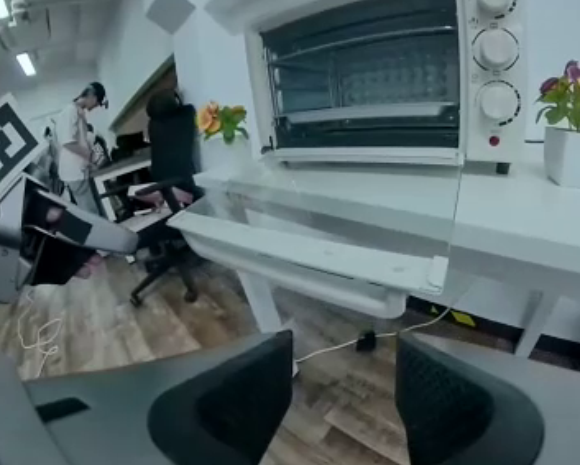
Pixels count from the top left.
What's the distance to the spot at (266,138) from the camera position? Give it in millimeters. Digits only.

443

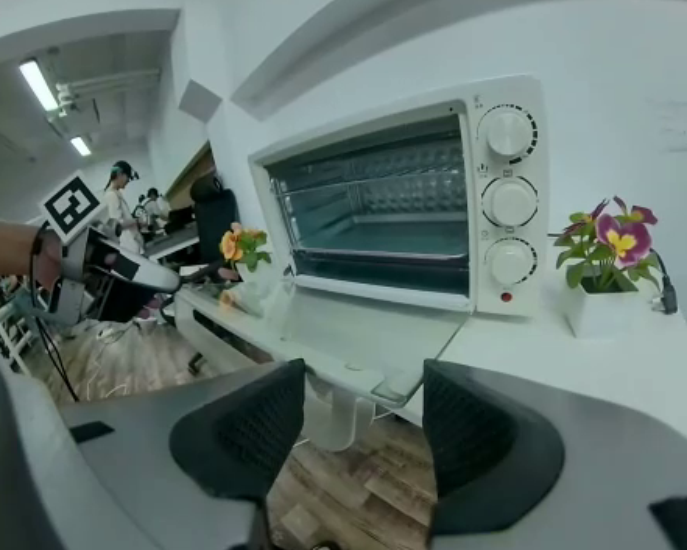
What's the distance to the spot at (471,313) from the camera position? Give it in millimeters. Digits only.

262

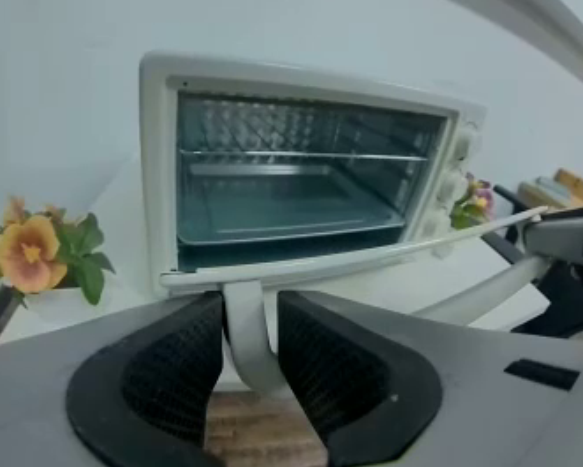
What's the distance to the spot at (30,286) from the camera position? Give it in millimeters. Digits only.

156

